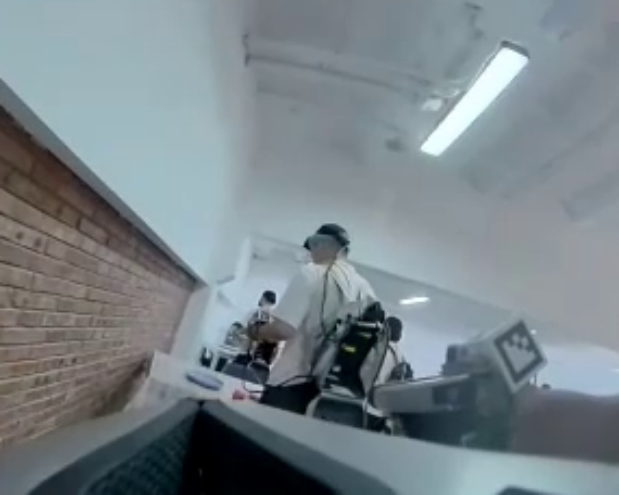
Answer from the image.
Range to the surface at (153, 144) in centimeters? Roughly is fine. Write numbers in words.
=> one hundred two centimetres
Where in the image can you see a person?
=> (324, 307)
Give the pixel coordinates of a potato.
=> not visible
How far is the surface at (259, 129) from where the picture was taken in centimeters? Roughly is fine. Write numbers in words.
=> three hundred forty-nine centimetres
